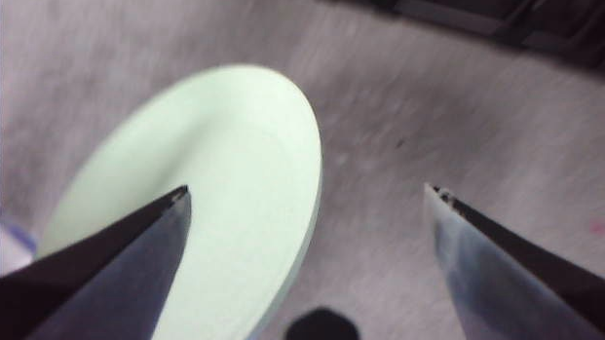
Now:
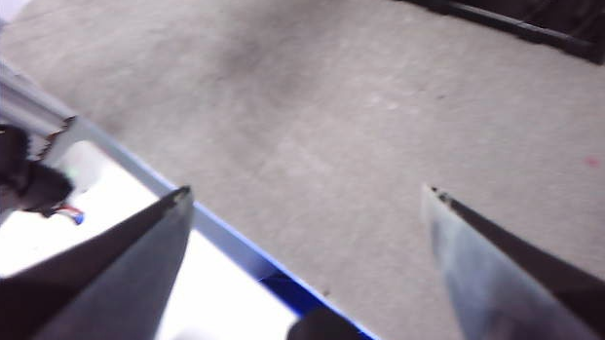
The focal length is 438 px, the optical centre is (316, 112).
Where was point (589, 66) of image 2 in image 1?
[592, 85]
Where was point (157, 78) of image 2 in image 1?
[61, 134]
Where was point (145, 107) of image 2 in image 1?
[54, 174]
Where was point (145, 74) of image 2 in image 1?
[48, 129]
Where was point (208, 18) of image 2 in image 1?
[110, 47]
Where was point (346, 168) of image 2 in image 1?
hidden
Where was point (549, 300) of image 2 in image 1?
on the gripper
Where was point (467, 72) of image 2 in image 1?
[430, 104]
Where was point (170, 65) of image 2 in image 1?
[73, 116]
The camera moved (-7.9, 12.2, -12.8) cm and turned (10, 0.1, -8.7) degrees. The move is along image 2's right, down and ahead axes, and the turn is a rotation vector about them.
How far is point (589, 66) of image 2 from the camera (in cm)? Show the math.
Match in image 1: (592, 85)
Lens distortion: small
Corrected for the turn = (592, 85) rotated by (-10, -0.1, 8.7) degrees = (590, 204)
Parallax in y = 204 - 66 = 138 px
Pixels from centre = 204 - 112 = 92 px
Depth = (focal length × move down - pixels from centre × move ahead) / parallax = (438 × 12.2 - 92 × (-12.8)) / 138 = (5343.6 - (-1177.6)) / 138 = 6521.2 / 138 = 47.3 cm
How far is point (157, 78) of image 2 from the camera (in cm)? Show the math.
Match in image 1: (61, 134)
Lens distortion: small
Corrected for the turn = (61, 134) rotated by (-10, -0.1, 8.7) degrees = (50, 172)
Parallax in x = 50 - 157 = -107 px
Pixels from centre = 50 - 316 = -266 px
Depth = (focal length × move right - pixels from centre × move ahead) / parallax = (438 × (-7.9) - (-266) × (-12.8)) / (-107) = (-3460.2 - 3404.8) / (-107) = -6865 / (-107) = 64.2 cm
